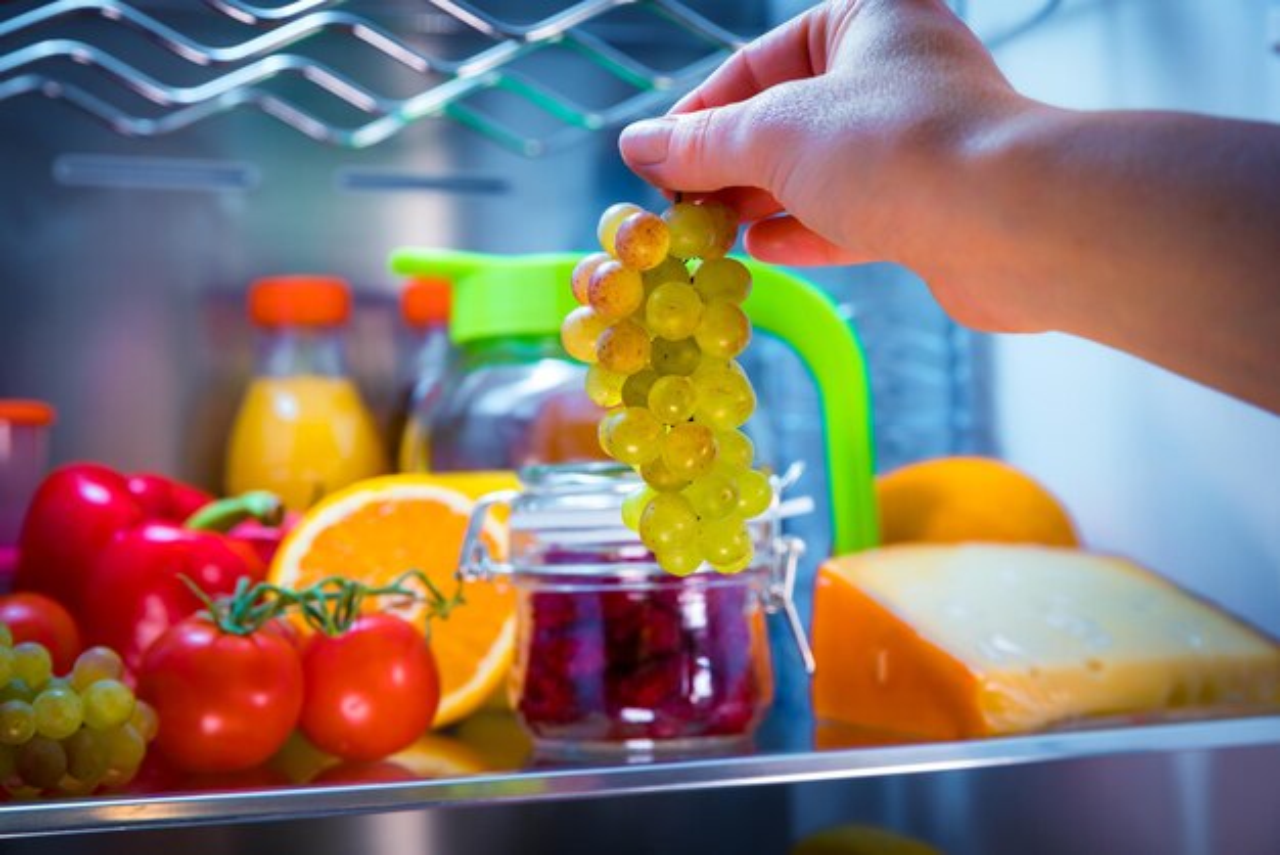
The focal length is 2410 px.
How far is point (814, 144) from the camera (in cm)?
65.1
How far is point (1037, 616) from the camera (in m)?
0.845
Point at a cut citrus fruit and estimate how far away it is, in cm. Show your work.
Position in the image: (422, 545)
Edge pixels: (340, 491), (510, 665)
Size in pixels = √((510 − 340)² + (665 − 491)²) = 243 px
Actual size ≈ 8.8 cm
Depth = focal length × actual size / size in pixels = 2410 × 8.8 / 243 = 87.3 cm
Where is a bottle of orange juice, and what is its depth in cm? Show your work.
Position in the image: (301, 397)
Edge pixels: (301, 277), (301, 508)
Size in pixels = 508 − 277 = 231 px
Actual size ≈ 9.6 cm
Depth = focal length × actual size / size in pixels = 2410 × 9.6 / 231 = 100.2 cm
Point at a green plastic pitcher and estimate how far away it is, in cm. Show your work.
Position in the image: (767, 309)
Edge pixels: (395, 252), (870, 420)
Size in pixels = √((870 − 395)² + (420 − 252)²) = 504 px
Actual size ≈ 19.3 cm
Depth = focal length × actual size / size in pixels = 2410 × 19.3 / 504 = 92.3 cm
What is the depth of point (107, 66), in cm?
98.9
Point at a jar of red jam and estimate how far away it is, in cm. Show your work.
Position in the image: (630, 624)
Edge pixels: (475, 510), (757, 723)
Size in pixels = √((757 − 475)² + (723 − 510)²) = 353 px
Actual size ≈ 11.7 cm
Depth = focal length × actual size / size in pixels = 2410 × 11.7 / 353 = 79.9 cm
